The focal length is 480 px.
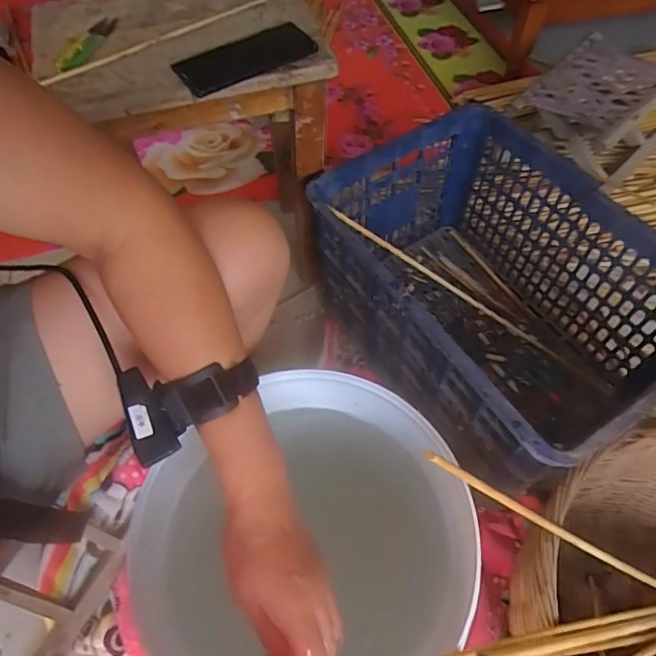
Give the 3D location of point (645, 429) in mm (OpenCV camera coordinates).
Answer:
(346, 111, 526)

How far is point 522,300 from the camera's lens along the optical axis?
0.900m

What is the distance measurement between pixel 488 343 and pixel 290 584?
2.084 feet

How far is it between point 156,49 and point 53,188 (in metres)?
0.409

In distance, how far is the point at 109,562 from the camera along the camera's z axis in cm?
67.5

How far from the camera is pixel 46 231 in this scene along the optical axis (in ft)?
0.923

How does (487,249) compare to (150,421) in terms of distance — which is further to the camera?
(487,249)

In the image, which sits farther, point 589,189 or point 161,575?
point 589,189

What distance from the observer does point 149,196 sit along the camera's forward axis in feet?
1.025

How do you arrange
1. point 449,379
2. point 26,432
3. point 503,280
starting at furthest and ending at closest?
point 503,280, point 449,379, point 26,432

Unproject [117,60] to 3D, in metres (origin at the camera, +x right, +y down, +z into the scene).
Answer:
(-0.250, -0.318, 0.575)

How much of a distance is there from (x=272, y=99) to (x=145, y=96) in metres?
0.150

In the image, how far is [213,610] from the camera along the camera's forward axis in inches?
17.83

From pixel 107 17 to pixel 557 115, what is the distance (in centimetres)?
82.6

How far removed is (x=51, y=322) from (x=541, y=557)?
49.2 centimetres

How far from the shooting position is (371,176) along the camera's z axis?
0.764 metres

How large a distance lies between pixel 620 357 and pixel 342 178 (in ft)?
1.728

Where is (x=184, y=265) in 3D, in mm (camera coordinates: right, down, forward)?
(-97, -42, 327)

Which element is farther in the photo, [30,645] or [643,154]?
[643,154]

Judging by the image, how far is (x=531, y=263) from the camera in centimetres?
85.6

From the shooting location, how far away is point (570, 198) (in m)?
0.707

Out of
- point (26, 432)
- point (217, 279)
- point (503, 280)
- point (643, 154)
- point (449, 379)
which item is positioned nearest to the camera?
point (217, 279)

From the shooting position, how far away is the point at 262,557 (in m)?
0.332
